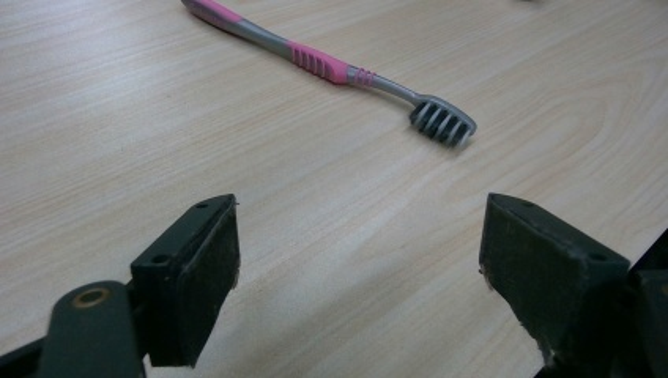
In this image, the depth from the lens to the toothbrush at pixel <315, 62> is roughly 17.9 cm.
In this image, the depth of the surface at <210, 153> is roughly 15.1 cm.
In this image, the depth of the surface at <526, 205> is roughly 8.7 cm.
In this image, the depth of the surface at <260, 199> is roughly 14.1 cm.
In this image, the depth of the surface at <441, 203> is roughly 14.8 cm.
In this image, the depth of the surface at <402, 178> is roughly 15.3 cm.
